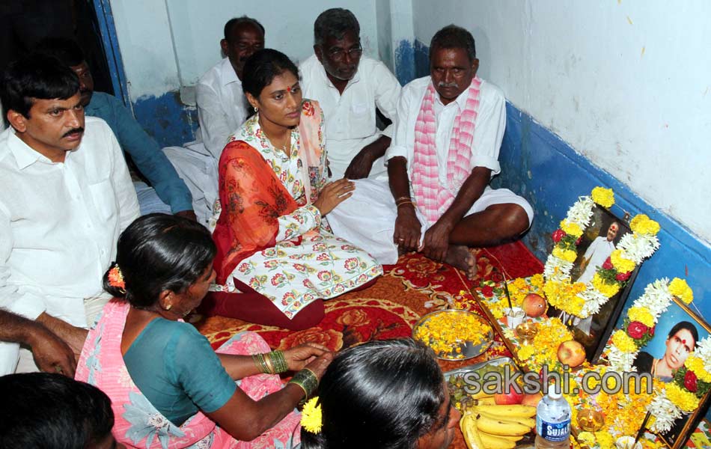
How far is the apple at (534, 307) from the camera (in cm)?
334.6
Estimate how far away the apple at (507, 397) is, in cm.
276.6
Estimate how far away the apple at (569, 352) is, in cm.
297.7
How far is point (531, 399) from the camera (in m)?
2.732
